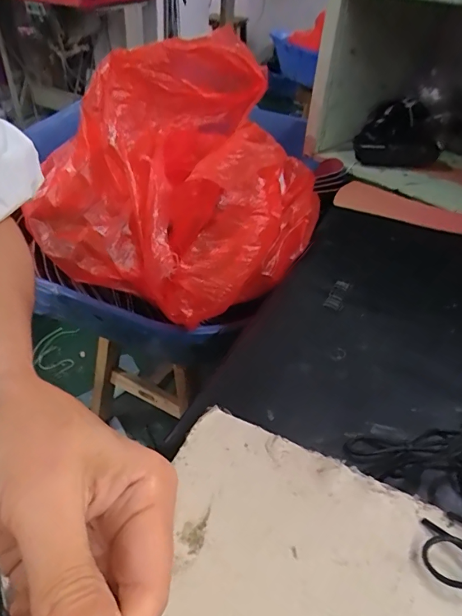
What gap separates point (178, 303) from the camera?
417mm

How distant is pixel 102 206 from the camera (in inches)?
18.92

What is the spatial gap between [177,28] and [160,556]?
8.092 ft

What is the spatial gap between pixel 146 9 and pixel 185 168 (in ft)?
5.457

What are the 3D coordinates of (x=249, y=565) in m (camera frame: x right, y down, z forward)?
(0.009, 0.118, 0.205)

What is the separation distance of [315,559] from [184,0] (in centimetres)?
243.9

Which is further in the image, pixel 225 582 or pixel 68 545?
pixel 225 582

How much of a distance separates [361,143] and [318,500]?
0.585 m

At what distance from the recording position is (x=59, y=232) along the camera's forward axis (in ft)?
1.529

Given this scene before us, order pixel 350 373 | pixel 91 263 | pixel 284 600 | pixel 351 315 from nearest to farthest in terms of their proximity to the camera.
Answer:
1. pixel 284 600
2. pixel 350 373
3. pixel 351 315
4. pixel 91 263

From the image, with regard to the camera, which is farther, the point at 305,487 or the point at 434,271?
the point at 434,271

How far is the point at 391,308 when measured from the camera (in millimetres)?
395

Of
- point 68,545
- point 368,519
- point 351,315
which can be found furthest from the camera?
point 351,315

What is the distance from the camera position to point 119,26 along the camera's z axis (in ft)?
6.104

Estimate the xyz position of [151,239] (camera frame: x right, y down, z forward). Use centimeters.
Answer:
(-7.7, -6.6, 43.6)

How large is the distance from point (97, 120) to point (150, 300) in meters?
0.196

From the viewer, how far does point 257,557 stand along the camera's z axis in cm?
20.8

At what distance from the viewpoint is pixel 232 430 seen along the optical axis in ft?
0.845

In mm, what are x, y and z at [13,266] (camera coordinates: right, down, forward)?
(-128, -25, 265)

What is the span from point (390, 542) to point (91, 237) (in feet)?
1.233

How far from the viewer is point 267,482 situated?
9.31 inches

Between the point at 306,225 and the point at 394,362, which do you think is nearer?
the point at 394,362

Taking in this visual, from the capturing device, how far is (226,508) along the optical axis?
0.224 m
